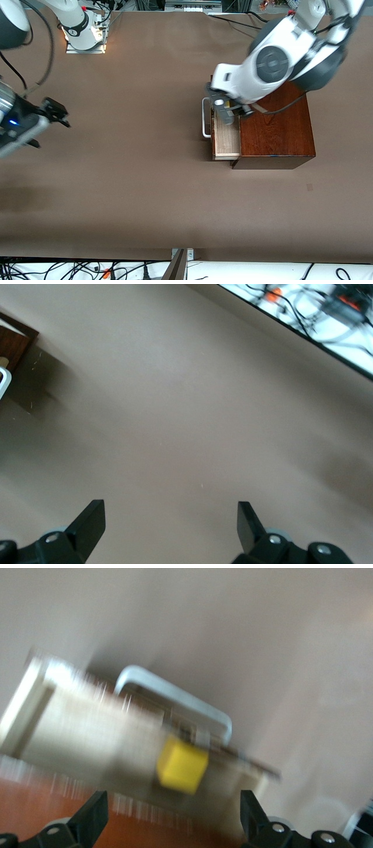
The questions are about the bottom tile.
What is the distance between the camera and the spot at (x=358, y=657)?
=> approximately 0.550 meters
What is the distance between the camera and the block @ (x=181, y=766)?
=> approximately 0.295 meters
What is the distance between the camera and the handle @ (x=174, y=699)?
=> approximately 0.441 meters
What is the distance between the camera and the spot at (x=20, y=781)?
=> approximately 0.202 meters
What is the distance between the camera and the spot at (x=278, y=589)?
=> approximately 0.468 meters
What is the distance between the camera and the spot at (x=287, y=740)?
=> approximately 0.525 meters
